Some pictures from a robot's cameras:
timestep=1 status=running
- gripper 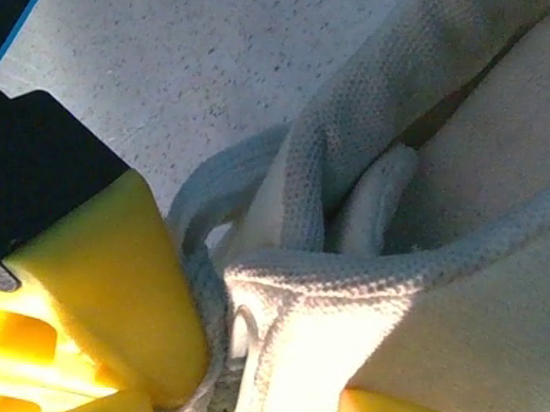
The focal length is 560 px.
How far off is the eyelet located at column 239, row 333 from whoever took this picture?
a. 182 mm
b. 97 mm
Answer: b
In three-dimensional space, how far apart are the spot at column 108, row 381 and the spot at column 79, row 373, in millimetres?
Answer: 5 mm
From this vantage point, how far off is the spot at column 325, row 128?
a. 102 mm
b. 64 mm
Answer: a
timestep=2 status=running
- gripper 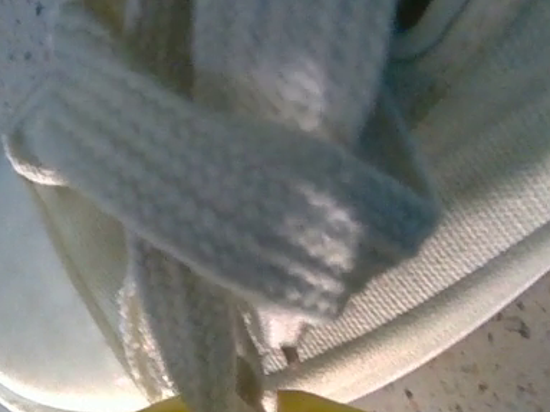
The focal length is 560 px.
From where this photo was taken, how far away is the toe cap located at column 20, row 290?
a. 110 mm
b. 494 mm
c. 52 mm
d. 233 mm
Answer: a
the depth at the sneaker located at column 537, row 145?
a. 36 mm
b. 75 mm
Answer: b
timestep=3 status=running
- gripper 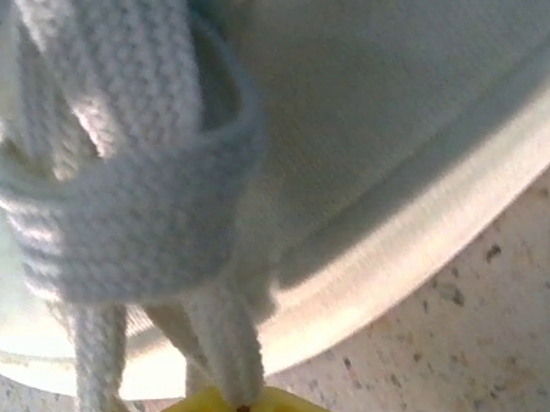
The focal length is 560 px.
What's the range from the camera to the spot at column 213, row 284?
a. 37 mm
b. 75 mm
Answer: b
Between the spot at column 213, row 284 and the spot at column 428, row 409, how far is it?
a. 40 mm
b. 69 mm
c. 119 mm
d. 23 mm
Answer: b
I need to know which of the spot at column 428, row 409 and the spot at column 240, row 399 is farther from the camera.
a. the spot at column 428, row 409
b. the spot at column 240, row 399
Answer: a
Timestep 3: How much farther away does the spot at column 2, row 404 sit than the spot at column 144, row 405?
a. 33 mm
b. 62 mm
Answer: a
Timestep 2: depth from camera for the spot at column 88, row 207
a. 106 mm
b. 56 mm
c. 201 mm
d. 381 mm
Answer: a
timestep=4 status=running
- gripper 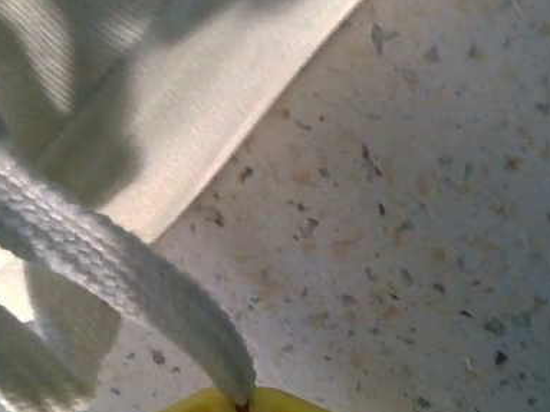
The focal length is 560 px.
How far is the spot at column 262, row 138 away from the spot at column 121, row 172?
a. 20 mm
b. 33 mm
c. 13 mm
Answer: b
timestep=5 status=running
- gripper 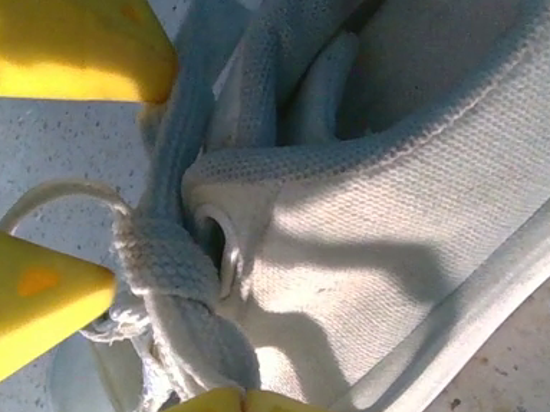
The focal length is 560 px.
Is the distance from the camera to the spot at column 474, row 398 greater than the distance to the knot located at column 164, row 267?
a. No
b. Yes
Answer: b
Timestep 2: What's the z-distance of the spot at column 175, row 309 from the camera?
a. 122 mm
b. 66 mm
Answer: b
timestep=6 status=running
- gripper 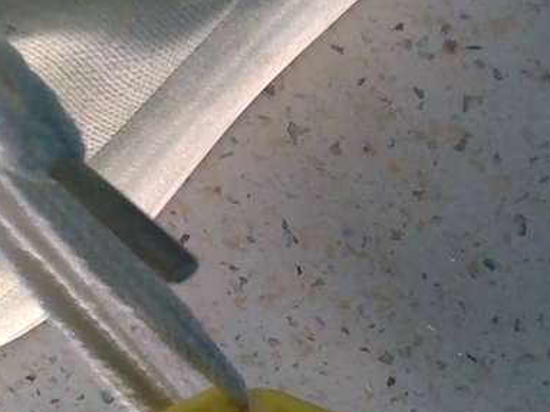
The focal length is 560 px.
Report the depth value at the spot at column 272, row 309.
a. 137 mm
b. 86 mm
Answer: a
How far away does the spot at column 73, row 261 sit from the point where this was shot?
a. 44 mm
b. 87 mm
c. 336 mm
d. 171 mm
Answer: b
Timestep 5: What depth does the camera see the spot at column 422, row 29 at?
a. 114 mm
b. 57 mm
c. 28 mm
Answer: a
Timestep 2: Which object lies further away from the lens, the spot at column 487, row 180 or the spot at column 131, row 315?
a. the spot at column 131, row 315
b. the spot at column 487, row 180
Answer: a
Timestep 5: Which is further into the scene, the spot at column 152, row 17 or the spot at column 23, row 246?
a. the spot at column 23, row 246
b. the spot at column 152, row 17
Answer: b
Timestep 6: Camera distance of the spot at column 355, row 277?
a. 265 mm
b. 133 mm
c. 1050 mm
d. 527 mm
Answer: b
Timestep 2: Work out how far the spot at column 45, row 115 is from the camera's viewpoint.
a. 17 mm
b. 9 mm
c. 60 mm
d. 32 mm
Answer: c
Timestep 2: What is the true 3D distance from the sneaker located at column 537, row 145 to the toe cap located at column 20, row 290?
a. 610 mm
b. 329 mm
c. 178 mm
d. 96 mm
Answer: d
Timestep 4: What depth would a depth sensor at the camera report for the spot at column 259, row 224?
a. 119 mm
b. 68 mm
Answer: a
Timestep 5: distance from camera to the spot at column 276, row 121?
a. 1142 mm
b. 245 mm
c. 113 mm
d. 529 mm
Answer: c
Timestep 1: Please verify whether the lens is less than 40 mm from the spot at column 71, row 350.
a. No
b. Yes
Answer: a
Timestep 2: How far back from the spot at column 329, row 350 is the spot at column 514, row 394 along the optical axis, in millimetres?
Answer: 29 mm
